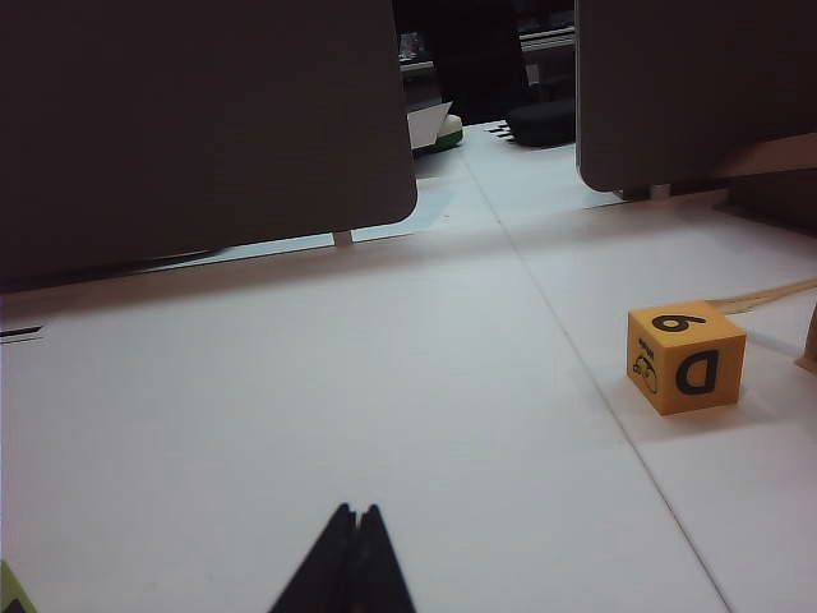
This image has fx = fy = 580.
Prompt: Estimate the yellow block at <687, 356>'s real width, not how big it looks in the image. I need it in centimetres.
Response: 8

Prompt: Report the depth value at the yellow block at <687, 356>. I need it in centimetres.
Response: 35

